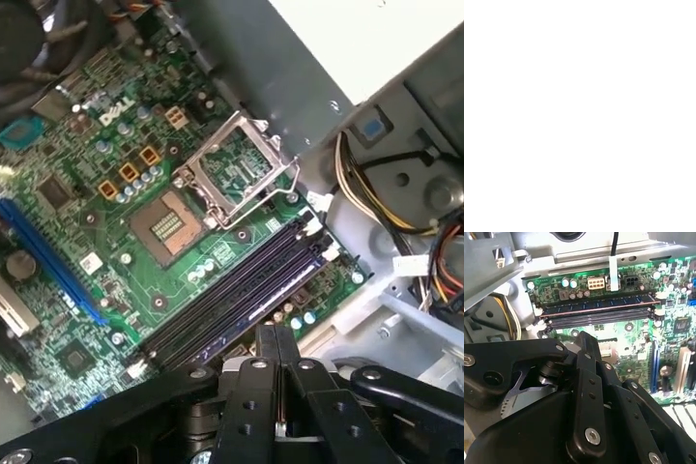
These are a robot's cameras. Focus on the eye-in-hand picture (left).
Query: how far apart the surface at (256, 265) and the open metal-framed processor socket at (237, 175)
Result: approx. 63 millimetres
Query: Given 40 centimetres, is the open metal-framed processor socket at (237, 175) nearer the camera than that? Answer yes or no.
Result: yes
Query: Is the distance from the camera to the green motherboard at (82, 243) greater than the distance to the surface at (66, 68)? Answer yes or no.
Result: yes
